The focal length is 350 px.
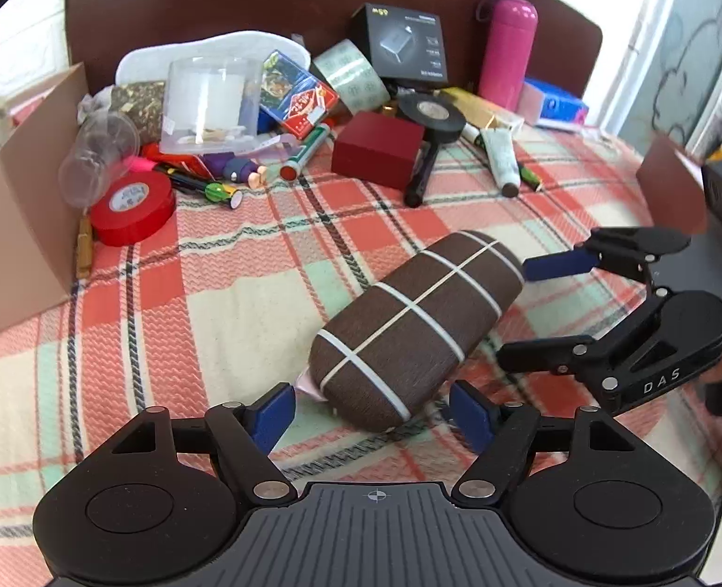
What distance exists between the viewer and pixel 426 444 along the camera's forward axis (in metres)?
0.158

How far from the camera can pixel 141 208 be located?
0.217 m

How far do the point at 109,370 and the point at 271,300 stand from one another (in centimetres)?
10.9

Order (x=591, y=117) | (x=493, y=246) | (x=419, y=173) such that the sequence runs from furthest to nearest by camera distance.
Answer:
1. (x=591, y=117)
2. (x=419, y=173)
3. (x=493, y=246)

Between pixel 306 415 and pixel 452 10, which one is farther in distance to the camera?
pixel 452 10

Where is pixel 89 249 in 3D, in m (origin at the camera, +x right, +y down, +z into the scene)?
(-0.201, -0.034, 0.198)

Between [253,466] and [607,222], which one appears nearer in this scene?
[253,466]

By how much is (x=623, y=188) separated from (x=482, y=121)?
25.9 cm

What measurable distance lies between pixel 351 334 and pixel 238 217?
0.142 m

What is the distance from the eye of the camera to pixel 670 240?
0.164m

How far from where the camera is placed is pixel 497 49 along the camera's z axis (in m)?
0.371

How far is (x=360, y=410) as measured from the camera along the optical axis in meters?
0.146

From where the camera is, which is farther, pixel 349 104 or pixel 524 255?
pixel 349 104

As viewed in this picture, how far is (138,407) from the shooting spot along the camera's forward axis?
150 millimetres

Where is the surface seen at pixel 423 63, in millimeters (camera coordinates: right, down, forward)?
(69, -266, 337)

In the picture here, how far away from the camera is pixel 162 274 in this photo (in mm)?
203

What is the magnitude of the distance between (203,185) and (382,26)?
0.264 meters

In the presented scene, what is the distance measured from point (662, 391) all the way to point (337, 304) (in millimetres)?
183

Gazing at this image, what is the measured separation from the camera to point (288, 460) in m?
0.146

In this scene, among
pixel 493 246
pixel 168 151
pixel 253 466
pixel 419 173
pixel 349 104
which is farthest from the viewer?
pixel 349 104

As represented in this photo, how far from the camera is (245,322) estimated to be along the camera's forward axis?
191 mm

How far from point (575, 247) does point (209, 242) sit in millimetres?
259

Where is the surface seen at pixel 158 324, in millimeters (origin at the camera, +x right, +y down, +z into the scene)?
(-121, 17, 182)
